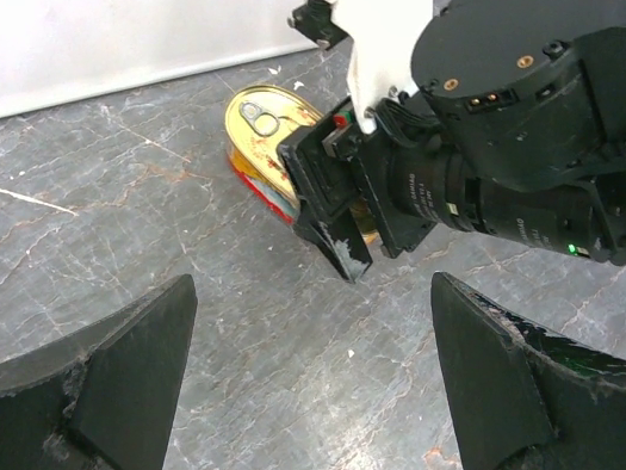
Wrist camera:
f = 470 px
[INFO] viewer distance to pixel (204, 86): 387 mm
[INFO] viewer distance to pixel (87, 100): 360 mm
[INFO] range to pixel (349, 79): 218 mm
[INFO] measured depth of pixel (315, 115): 348 mm
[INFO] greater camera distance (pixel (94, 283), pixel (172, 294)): pixel (94, 283)
